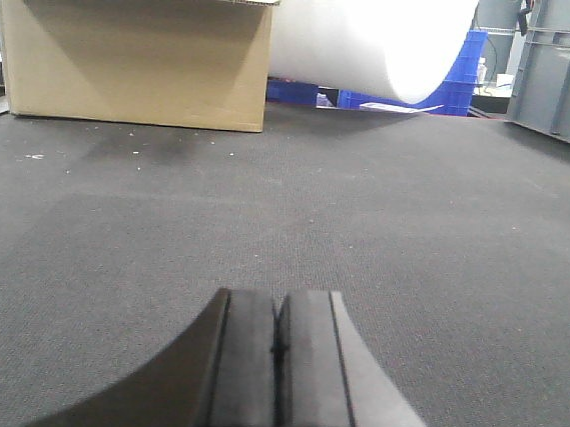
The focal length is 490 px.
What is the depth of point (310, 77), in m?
1.15
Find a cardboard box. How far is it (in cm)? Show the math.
Position in the image: (162, 62)
Edges: (4, 66), (267, 66)
Span in the image = 267 - 4 = 263 px
True span: about 44.5 cm
Distance = focal length * true span / span in the image = 490 * 44.5 / 263 = 82.9 cm
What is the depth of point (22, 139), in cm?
75.6
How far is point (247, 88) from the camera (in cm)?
90.9
